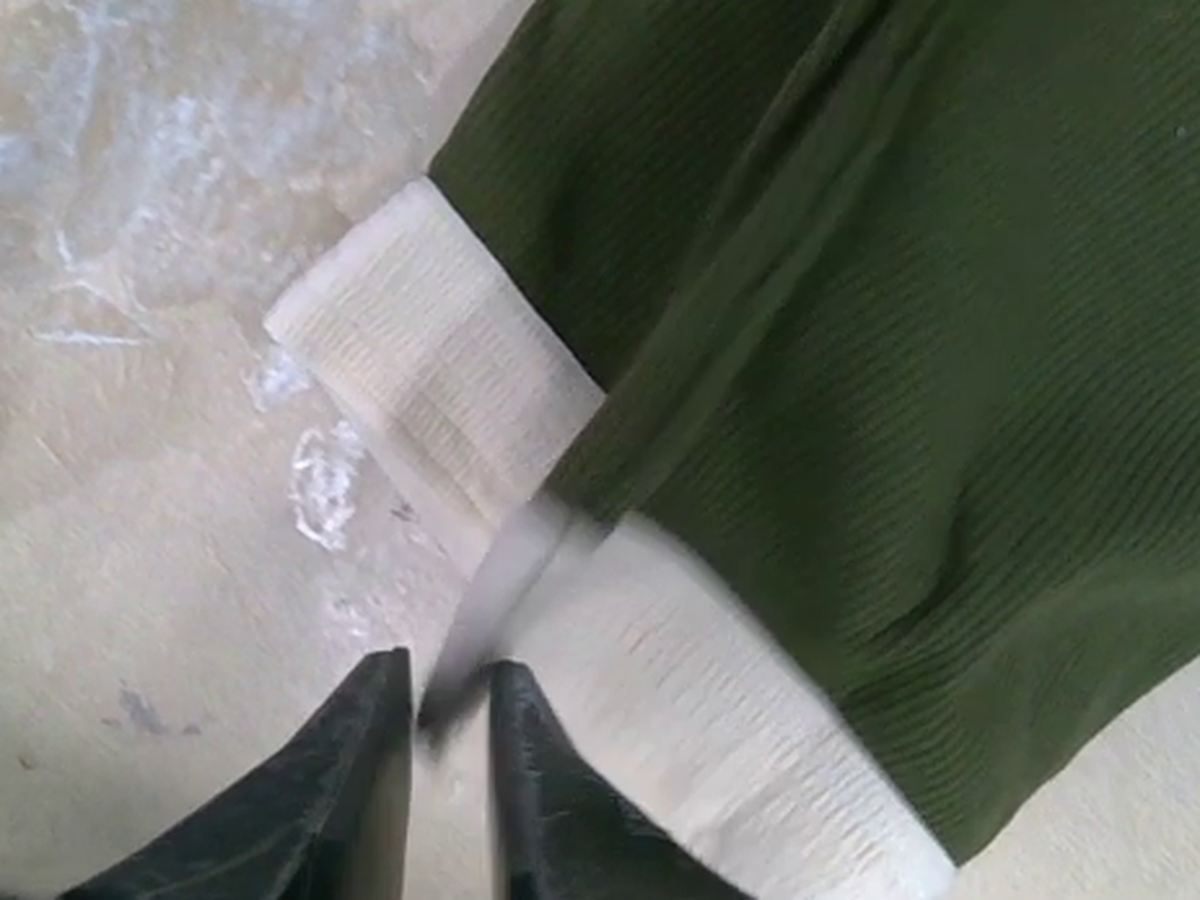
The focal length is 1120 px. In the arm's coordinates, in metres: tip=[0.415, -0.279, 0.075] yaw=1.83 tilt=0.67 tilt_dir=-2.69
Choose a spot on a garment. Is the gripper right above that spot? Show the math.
Garment: at (1019, 182)
Going straight down, the gripper lands at: (510, 558)
Gap right in the picture ≈ 0.077 m
Gap up in the picture ≈ 0.065 m
Picture right, in the arm's axes = (cos(yaw), sin(yaw)) = (cos(1.83), sin(1.83)) = (-0.256, 0.967)
Picture up, in the arm's axes = (-sin(yaw), cos(yaw)) = (-0.967, -0.256)
Move = gap right × picture right + gap up × picture up = 0.077 × (-0.256, 0.967) + 0.065 × (-0.967, -0.256) = (-0.083, 0.058) m
Target = tip + move = (0.415, -0.279) + (-0.083, 0.058) = (0.332, -0.221) m
Length of the move = √((-0.083)² + 0.058²) = 0.101 m
Lined up (within 0.02 m)? 0.101 ≥ 0.02, so no
